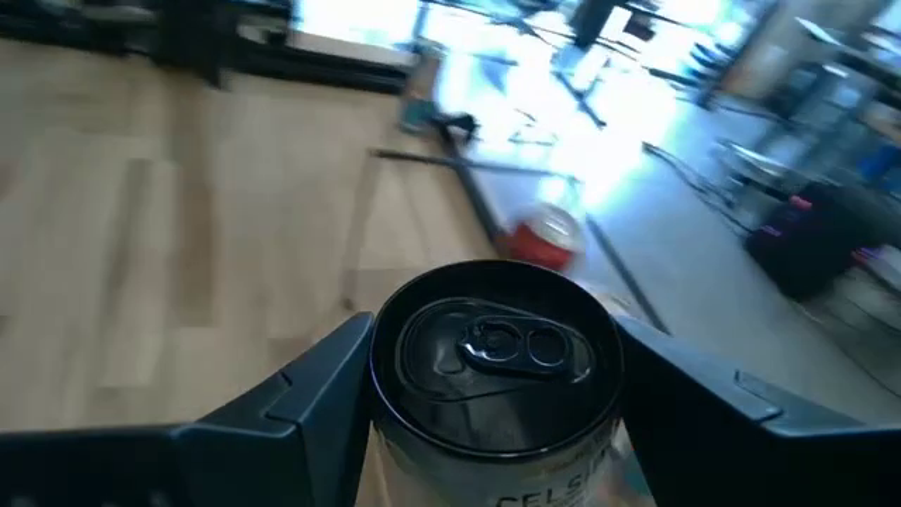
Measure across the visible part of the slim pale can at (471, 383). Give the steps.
Real size ≈ 4.9 cm
Edges: (372, 383), (621, 383)
Size in pixels = 621 - 372 = 249 px
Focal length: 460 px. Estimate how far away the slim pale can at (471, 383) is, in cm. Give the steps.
Distance = focal length * real size / size in pixels = 460 * 4.9 / 249 = 9.1 cm
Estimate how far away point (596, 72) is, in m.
3.596
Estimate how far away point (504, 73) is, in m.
3.273
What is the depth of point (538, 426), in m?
0.083
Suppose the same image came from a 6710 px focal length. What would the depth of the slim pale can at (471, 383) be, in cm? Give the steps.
Distance = focal length * real size / size in pixels = 6710 * 4.9 / 249 = 132.0 cm
